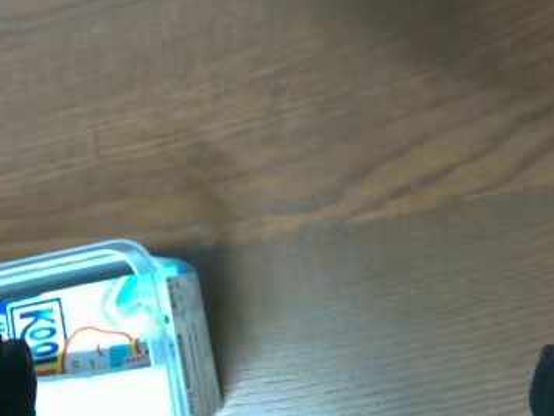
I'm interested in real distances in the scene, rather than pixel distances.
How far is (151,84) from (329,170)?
14.8cm

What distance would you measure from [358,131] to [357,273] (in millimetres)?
94

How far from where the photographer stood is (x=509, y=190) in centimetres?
31.4

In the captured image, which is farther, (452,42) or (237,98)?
(237,98)

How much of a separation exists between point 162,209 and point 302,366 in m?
0.145

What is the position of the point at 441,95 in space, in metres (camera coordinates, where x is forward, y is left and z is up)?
(0.328, -0.108, 0.073)

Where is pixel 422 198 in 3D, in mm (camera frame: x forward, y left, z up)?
(325, -94, 6)

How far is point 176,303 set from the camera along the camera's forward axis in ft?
1.007

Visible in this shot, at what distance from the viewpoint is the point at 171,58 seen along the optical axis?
1.220 ft

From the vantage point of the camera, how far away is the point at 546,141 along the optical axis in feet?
1.023

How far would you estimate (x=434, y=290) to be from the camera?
0.319m

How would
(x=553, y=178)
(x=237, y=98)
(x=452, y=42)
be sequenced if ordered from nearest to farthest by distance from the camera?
1. (x=553, y=178)
2. (x=452, y=42)
3. (x=237, y=98)

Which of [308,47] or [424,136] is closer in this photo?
[424,136]

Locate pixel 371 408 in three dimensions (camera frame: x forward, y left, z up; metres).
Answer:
(0.321, -0.060, -0.127)

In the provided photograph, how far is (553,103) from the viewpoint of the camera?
313mm

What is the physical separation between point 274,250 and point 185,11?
189 mm

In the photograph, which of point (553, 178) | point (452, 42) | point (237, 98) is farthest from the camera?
point (237, 98)

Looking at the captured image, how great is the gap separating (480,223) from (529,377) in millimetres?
97

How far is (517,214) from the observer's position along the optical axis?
31.2cm

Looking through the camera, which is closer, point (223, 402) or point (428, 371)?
point (428, 371)

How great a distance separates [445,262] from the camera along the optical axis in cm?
31.9

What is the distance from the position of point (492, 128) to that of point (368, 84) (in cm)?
8.5

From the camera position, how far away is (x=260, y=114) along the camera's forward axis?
353 millimetres
